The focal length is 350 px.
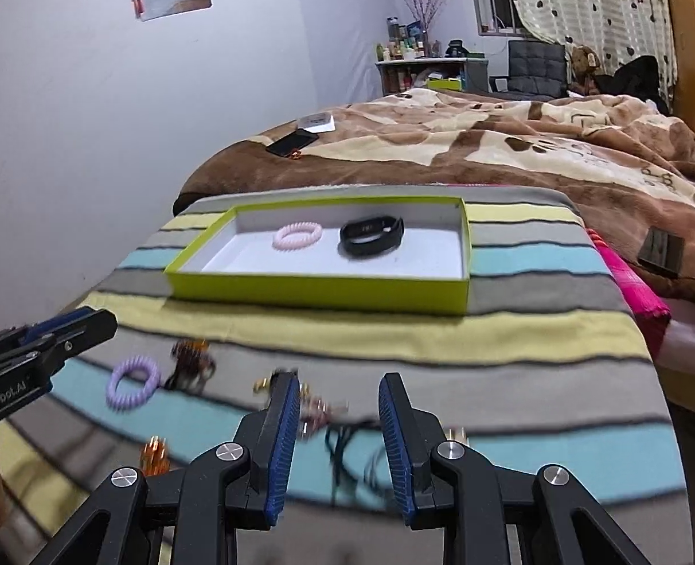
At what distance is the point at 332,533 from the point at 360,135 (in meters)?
1.01

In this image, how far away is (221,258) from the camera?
386 millimetres

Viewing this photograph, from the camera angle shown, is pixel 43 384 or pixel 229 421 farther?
pixel 229 421

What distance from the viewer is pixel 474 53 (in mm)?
2133

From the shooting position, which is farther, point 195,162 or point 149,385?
point 195,162

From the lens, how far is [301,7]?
1673mm

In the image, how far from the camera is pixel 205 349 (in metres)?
0.25

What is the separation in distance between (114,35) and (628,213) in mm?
1877

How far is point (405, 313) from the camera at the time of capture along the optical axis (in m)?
0.27

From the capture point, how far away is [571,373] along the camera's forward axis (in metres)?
0.19

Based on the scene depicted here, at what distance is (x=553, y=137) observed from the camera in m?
0.83

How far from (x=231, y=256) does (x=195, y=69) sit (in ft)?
5.05

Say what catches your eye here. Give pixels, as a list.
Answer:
- dark cord [344, 444]

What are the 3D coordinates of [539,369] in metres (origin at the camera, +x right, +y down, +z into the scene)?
(0.126, 0.056, 0.201)

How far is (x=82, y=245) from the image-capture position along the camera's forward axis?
1237mm

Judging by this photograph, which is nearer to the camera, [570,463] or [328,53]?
[570,463]

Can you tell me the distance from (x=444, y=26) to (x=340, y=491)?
304.6 cm

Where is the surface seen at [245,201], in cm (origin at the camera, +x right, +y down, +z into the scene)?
(-16.0, -12.9, 53.1)
